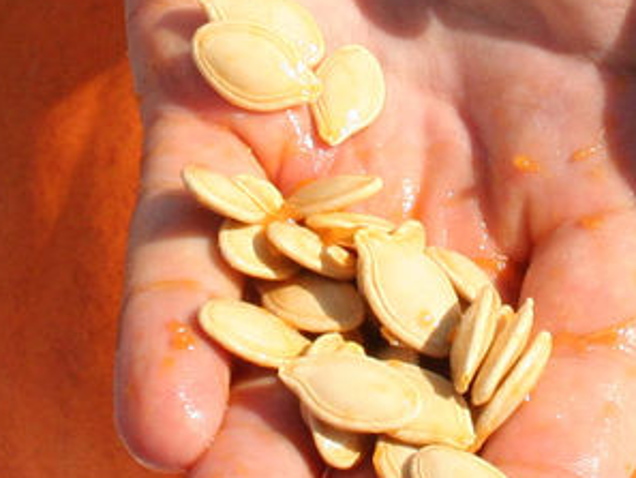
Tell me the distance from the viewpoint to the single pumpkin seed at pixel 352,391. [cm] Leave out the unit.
39.6
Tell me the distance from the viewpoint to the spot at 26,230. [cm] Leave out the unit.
48.7
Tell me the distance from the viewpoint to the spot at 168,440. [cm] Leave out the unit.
38.7
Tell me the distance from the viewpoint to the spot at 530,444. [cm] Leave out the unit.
40.0
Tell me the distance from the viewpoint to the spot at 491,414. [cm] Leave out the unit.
40.2
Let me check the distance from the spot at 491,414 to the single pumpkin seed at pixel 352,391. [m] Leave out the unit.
0.022
